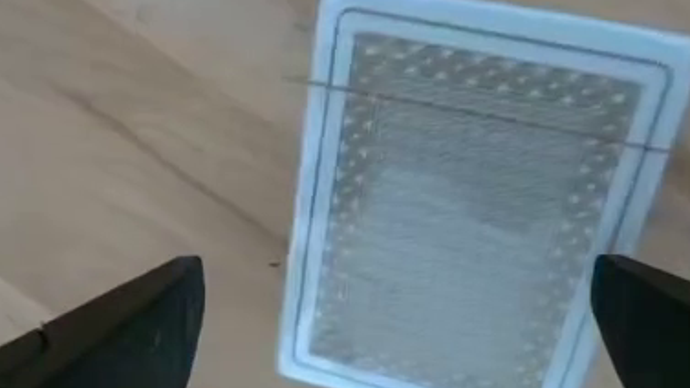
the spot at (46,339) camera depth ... 7.1 centimetres.
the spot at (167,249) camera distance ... 16.0 centimetres.
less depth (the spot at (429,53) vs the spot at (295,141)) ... The spot at (429,53).
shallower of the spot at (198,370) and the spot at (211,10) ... The spot at (211,10).
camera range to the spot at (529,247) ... 11.8 centimetres.
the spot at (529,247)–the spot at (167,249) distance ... 9.4 centimetres.
